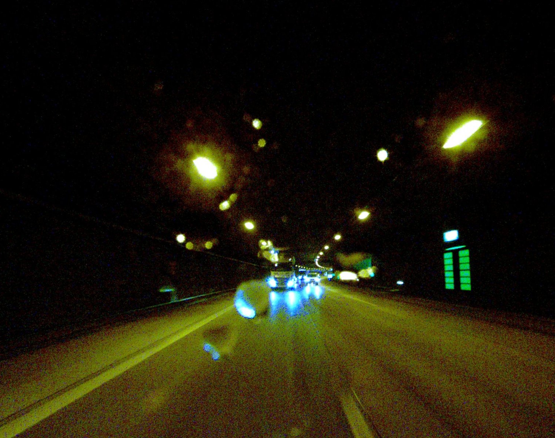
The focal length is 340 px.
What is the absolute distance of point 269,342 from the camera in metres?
8.04

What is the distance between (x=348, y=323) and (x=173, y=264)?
39.5 ft

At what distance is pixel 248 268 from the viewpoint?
49727mm

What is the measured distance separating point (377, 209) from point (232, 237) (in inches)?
501

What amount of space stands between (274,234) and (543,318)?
19.1 m

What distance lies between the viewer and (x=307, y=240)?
3396 cm

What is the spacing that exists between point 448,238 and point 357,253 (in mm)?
28880

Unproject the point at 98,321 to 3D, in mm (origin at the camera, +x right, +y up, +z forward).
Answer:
(-6337, -3577, 11576)

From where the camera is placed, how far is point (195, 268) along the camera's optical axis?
24106 mm

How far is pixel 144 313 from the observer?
14304 mm

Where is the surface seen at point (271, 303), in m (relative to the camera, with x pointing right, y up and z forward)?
(-0.34, -4.93, 19.19)

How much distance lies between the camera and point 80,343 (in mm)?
8585

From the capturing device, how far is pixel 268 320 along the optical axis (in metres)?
12.0

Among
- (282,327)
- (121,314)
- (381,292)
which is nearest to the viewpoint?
(282,327)

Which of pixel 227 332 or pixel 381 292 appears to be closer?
pixel 227 332

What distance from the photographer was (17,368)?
20.5 ft

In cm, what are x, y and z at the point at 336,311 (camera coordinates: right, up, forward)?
(259, -402, 1428)

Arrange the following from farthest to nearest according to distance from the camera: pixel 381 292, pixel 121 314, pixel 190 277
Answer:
pixel 381 292 → pixel 190 277 → pixel 121 314

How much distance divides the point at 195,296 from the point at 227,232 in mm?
5093

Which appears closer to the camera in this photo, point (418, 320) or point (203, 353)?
point (203, 353)

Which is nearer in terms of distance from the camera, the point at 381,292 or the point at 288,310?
the point at 288,310

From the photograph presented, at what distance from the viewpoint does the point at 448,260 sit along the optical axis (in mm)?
19141

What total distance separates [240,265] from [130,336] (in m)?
34.1
